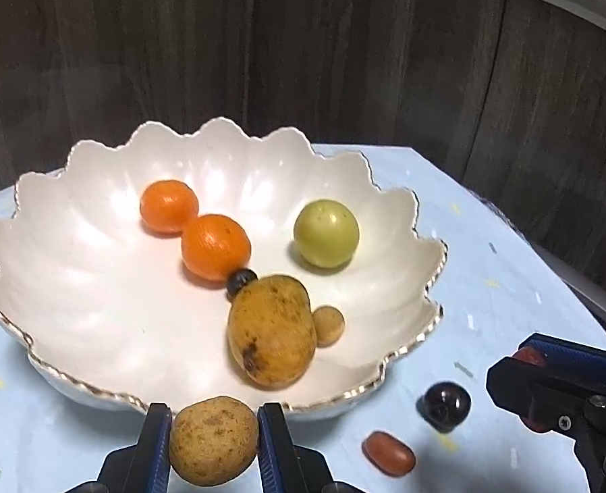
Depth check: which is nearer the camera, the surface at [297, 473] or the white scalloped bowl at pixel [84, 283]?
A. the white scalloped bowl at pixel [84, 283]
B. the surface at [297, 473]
B.
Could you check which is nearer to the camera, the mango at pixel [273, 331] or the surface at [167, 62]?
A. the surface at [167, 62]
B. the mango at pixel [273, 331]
B.
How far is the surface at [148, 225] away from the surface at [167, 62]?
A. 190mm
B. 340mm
B.
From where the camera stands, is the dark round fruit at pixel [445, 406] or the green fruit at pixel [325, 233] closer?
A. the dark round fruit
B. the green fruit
A.
